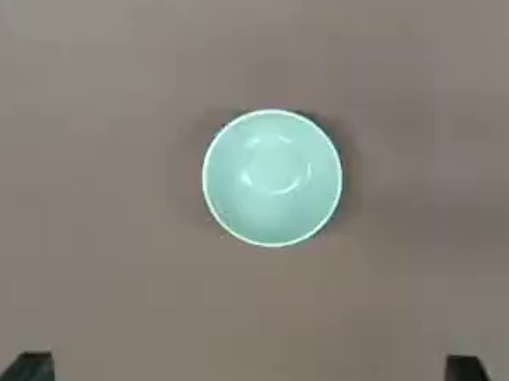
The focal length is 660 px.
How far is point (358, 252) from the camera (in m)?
0.63
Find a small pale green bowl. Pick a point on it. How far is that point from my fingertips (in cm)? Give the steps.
Where the fingertips would meet: pixel (254, 366), depth ≈ 15.6 cm
Small pale green bowl: pixel (273, 169), depth ≈ 60.6 cm
Forward = object depth − fingertip depth = 60.6 − 15.6 = 45.0 cm
Right of the fingertips ≈ -0.6 cm
Down from the fingertips ≈ -3.5 cm
Distance = √(forward² + right² + down²) = √(45.0² + (-0.6)² + (-3.5)²) = 45.1 cm
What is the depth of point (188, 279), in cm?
63.8
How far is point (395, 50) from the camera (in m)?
0.60
